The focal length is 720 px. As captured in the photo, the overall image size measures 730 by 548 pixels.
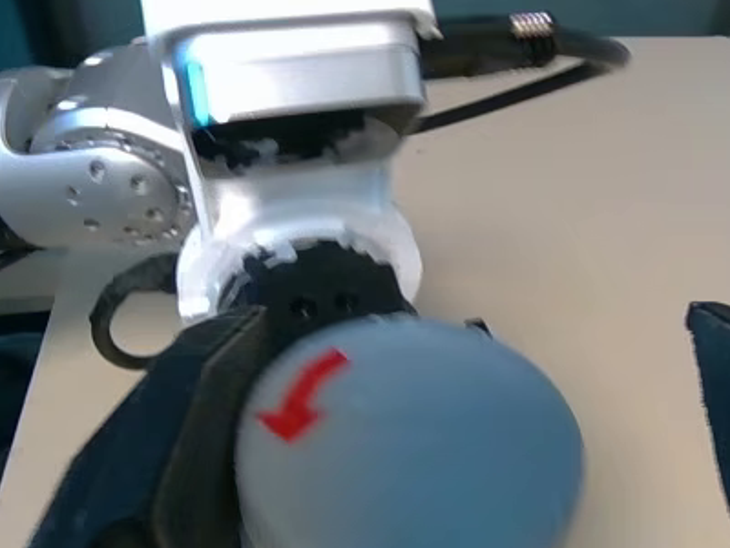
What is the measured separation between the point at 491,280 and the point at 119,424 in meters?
0.356

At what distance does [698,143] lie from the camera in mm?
578

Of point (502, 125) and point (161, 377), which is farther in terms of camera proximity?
point (502, 125)

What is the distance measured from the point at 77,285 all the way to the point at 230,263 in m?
0.263

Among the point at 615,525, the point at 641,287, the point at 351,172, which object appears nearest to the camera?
the point at 351,172

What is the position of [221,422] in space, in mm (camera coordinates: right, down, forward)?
(-20, 21, 102)

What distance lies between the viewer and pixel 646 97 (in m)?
0.645

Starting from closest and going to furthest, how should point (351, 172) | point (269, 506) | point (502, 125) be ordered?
point (269, 506) < point (351, 172) < point (502, 125)

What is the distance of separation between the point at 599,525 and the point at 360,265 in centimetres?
19.5

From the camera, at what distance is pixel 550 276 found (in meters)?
0.431

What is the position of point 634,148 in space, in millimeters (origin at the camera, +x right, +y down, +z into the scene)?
(216, -101, 565)

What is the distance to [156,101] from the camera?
0.743ft

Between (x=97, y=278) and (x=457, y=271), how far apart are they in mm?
205

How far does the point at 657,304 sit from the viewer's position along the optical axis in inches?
16.25

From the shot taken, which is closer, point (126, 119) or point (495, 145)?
point (126, 119)

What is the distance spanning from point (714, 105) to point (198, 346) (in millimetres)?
656

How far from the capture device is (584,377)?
1.198ft

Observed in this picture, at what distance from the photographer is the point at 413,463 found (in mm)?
99

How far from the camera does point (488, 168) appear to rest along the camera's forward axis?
0.531 metres

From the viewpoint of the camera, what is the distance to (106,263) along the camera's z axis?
1.388 feet

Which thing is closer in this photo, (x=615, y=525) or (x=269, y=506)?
(x=269, y=506)

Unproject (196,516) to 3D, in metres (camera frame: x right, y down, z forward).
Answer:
(-0.020, 0.029, 0.088)
